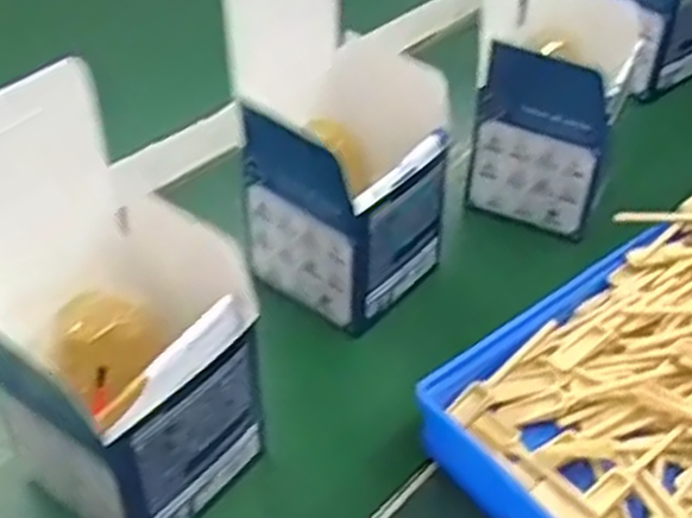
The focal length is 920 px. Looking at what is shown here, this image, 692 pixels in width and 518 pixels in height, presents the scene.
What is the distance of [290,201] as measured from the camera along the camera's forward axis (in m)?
0.48

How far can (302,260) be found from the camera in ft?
1.67

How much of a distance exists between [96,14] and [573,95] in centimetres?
60.5

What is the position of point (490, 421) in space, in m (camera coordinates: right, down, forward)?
(0.071, 0.079, 0.447)

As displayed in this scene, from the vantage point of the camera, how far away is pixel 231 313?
397 millimetres

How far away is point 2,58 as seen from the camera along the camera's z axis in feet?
3.08

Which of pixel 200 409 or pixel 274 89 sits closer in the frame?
pixel 200 409

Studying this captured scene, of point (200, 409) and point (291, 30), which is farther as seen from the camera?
point (291, 30)

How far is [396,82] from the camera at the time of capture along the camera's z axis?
0.50 m

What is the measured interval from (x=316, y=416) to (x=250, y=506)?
0.199 feet

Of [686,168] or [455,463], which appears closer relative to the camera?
[455,463]

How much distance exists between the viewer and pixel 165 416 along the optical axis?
0.38m

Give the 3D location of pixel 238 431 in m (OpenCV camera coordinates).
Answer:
(-0.048, 0.079, 0.428)

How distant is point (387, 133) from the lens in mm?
503

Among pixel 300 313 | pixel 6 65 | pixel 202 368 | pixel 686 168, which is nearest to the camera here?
pixel 202 368

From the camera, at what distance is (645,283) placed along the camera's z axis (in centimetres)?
48.4

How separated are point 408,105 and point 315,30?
0.06m

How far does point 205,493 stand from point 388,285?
15.0 cm

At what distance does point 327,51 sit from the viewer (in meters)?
0.51

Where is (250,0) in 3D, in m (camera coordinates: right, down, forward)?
(-0.045, -0.122, 0.445)

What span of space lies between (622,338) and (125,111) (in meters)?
0.67

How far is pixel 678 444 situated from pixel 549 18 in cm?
27.8

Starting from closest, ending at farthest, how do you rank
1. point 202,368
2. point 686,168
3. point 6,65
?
point 202,368 < point 686,168 < point 6,65
